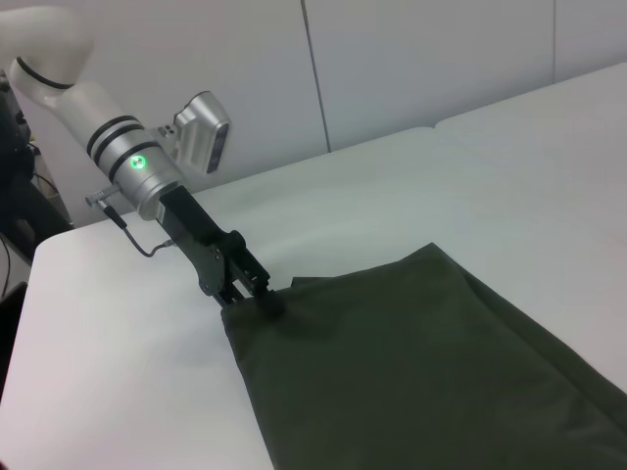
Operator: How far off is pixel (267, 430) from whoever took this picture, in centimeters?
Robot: Roughly 45.2 cm.
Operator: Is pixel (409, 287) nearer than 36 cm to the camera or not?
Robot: no
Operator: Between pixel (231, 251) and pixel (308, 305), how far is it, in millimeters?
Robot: Estimated: 91 mm.
